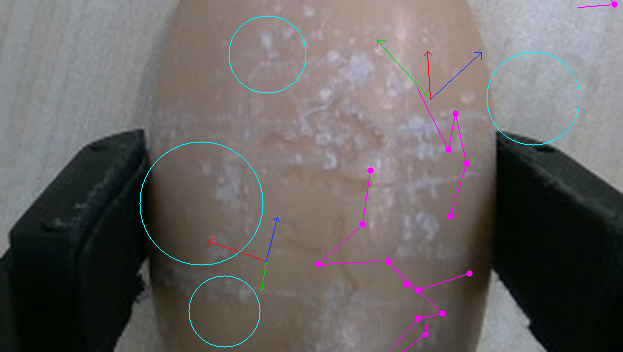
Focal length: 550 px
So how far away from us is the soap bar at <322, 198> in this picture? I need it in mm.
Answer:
73 mm
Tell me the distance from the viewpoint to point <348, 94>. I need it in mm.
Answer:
73 mm
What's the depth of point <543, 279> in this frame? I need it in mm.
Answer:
82 mm
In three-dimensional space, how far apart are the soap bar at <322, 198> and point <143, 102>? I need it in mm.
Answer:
53 mm
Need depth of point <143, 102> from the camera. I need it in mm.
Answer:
108 mm
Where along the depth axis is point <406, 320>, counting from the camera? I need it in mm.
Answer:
77 mm
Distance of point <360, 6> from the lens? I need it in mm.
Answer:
75 mm
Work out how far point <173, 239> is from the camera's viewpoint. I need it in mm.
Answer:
78 mm
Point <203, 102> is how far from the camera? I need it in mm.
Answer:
75 mm
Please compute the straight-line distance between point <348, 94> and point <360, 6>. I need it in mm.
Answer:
13 mm
